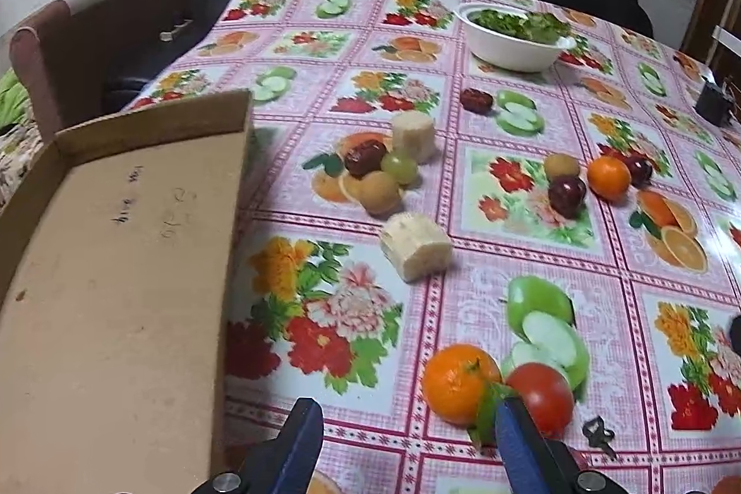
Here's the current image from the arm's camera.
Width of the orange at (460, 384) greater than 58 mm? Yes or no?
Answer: no
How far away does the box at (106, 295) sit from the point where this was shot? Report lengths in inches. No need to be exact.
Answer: 7 in
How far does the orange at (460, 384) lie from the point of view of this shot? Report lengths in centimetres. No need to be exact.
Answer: 15 cm
